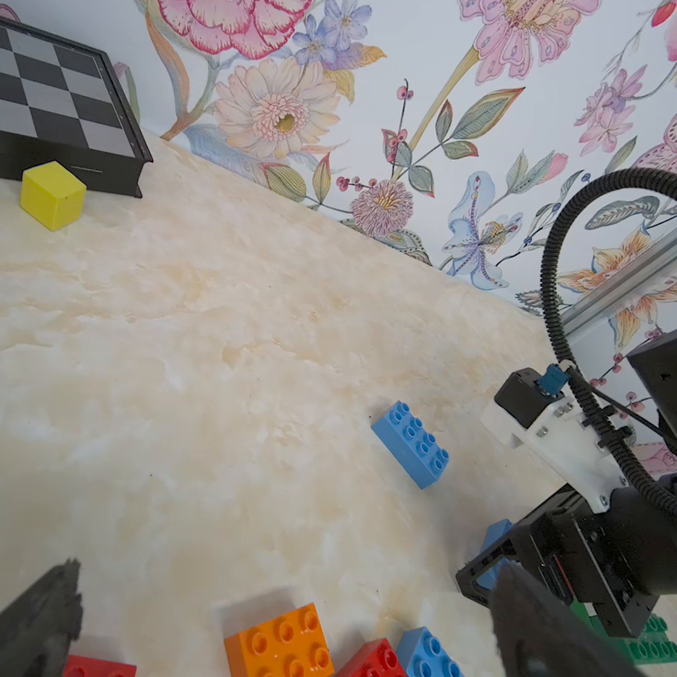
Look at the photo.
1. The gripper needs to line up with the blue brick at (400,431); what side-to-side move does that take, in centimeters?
right by 9.4
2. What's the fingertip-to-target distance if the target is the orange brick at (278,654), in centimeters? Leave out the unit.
14.3
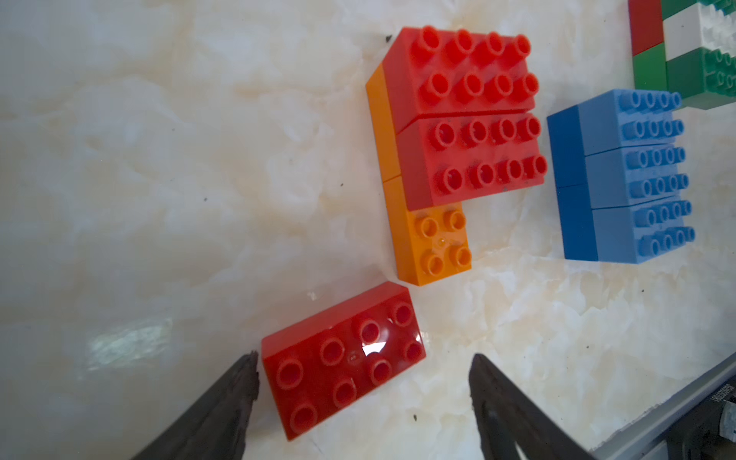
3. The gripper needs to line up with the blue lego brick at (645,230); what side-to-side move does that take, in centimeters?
right by 16.1
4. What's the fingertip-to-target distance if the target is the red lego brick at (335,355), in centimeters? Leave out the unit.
1.3
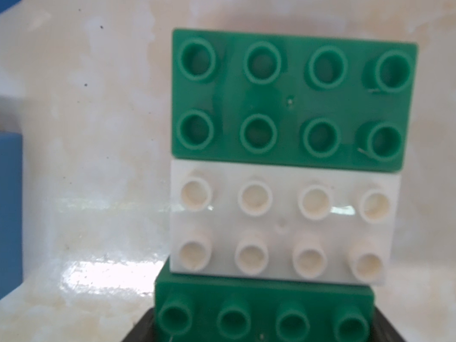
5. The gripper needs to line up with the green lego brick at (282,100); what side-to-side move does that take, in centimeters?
right by 0.5
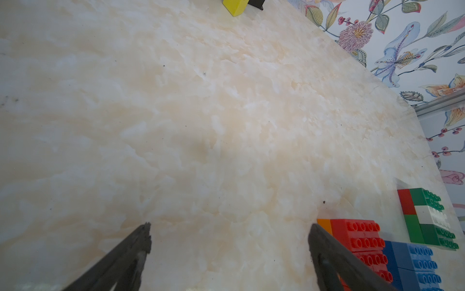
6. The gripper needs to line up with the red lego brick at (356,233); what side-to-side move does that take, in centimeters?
right by 15.1
